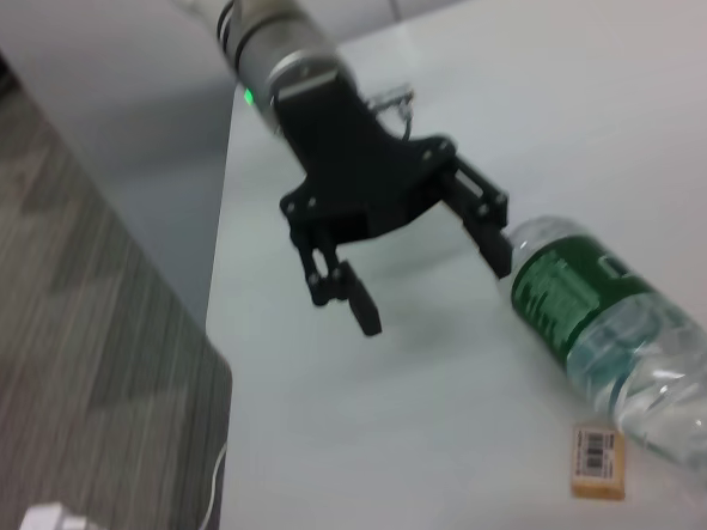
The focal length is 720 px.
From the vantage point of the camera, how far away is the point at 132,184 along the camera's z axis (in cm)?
93.0

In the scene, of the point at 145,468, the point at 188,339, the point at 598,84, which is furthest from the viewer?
the point at 188,339

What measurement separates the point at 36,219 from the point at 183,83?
1596 millimetres

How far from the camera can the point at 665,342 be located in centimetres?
31.0

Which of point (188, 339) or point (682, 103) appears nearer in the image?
point (682, 103)

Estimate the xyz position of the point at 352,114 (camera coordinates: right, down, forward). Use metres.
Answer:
(-0.001, -0.074, 0.353)

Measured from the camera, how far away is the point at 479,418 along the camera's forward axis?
1.245ft

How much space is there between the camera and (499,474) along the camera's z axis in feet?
1.156

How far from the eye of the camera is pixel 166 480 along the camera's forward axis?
132.3cm

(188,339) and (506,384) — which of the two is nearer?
(506,384)

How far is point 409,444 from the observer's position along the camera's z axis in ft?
1.251

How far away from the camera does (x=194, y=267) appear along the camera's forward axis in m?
1.031

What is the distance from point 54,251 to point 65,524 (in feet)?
3.500

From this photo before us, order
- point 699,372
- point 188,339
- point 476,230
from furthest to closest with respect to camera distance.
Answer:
1. point 188,339
2. point 476,230
3. point 699,372

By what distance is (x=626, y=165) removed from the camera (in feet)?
1.613

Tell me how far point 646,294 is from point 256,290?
27.6 centimetres

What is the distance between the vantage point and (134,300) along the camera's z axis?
1760 millimetres

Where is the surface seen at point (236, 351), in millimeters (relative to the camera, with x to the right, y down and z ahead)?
(-77, 56, 477)

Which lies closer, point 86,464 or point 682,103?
point 682,103

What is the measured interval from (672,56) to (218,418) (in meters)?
1.069

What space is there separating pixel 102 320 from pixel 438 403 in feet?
4.903

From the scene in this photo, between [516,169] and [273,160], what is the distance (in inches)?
8.95

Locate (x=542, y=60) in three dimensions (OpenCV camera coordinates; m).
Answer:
(0.164, -0.178, 0.630)
